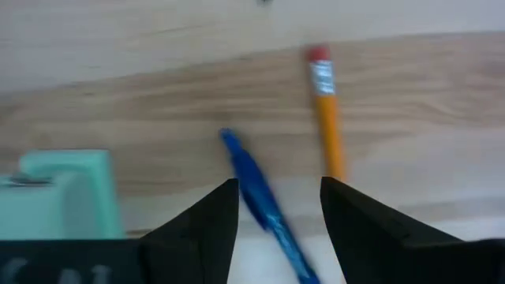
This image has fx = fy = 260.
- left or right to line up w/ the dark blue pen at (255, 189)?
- left
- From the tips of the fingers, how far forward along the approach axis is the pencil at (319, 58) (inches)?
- about 0.7 in
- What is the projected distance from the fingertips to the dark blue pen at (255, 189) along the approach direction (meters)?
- about 0.014 m
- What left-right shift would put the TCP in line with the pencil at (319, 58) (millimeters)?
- right: 18 mm
